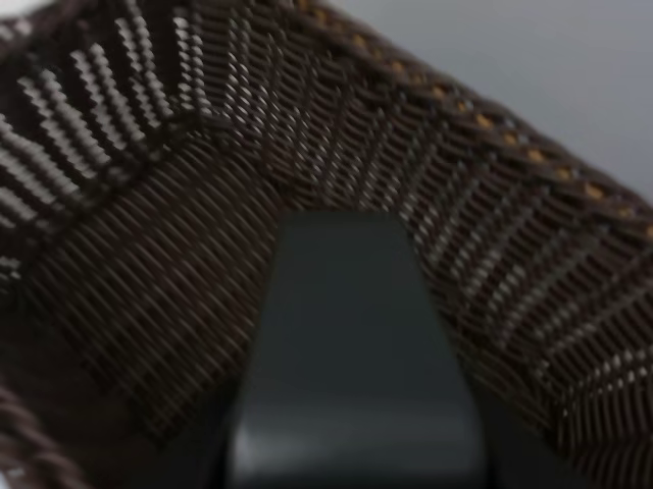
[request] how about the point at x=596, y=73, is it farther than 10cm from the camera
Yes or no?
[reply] yes
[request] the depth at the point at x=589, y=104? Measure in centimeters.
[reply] 33.2cm
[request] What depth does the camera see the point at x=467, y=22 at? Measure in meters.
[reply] 0.341m
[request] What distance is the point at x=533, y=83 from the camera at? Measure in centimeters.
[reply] 34.2cm
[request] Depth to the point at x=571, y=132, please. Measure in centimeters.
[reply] 34.5cm
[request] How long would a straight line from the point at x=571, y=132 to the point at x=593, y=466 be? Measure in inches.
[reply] 7.0in
